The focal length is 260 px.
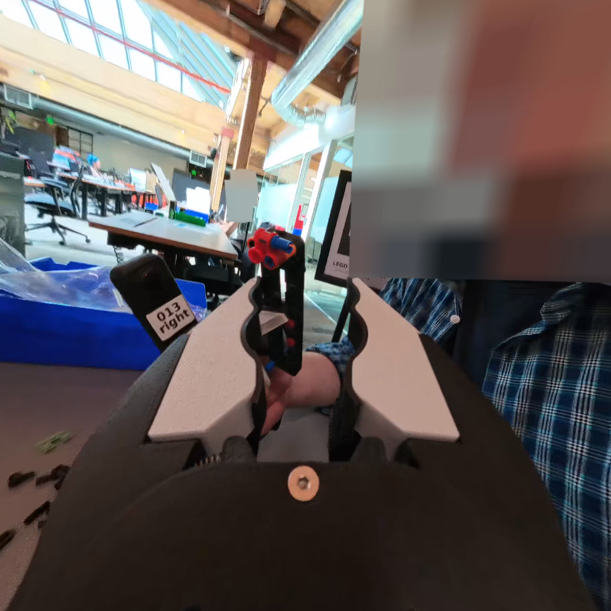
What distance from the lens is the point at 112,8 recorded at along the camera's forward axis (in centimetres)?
393.5

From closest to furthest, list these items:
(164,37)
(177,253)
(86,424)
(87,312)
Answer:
(86,424), (87,312), (177,253), (164,37)

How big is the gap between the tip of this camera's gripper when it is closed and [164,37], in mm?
6336

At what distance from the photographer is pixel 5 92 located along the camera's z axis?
4.539 metres

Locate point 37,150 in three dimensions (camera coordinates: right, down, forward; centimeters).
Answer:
(-448.7, -259.3, 428.5)

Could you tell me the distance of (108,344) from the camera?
14.77 inches

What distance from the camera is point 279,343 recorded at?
0.173 metres

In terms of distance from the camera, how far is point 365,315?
10.2 cm

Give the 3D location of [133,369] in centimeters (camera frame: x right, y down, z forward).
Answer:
(-27.3, 10.2, 40.6)

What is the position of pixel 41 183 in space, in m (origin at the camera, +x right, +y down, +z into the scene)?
(-2.968, -1.374, 2.885)

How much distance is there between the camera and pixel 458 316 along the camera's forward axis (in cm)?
35.0

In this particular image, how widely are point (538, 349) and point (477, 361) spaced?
0.208 ft

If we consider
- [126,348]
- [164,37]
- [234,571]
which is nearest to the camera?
[234,571]

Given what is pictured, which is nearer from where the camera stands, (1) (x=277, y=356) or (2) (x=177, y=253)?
(1) (x=277, y=356)

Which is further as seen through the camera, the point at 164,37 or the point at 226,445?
the point at 164,37

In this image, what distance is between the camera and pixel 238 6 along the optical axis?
304.1 centimetres

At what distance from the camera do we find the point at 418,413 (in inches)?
2.58

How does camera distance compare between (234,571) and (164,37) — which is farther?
(164,37)

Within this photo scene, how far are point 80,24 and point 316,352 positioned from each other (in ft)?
22.487

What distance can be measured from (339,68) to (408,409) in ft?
16.007

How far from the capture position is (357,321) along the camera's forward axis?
3.95 inches

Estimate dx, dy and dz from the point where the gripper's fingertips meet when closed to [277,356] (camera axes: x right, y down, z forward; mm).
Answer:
(-20, 51, 29)

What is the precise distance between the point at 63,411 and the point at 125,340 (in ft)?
0.349

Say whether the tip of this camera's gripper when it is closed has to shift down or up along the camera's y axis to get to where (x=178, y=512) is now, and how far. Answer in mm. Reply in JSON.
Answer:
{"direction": "down", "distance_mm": 52}

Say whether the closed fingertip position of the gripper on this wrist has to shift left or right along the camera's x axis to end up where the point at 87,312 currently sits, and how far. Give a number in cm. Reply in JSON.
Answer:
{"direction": "left", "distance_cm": 29.5}

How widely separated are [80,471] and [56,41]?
7.407 m

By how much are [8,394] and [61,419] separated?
0.079 metres
